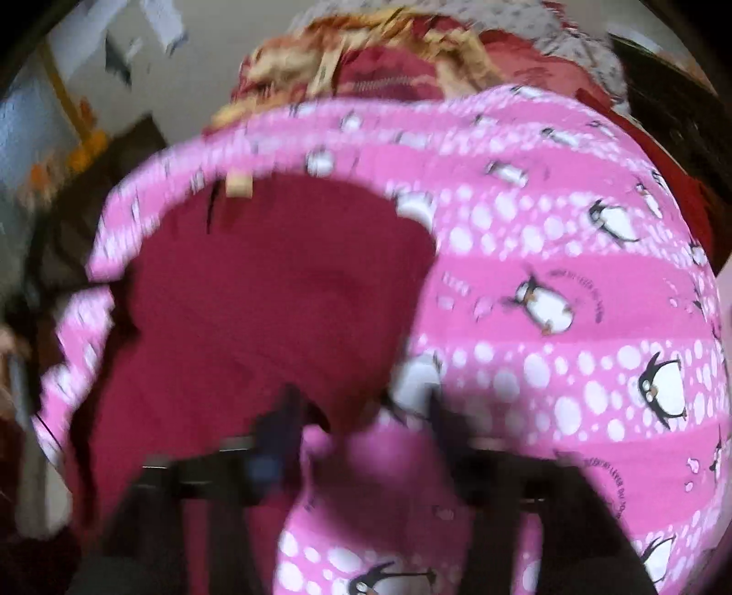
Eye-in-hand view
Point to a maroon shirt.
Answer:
(275, 297)
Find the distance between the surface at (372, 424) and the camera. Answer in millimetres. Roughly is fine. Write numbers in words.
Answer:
one hundred fifty-six millimetres
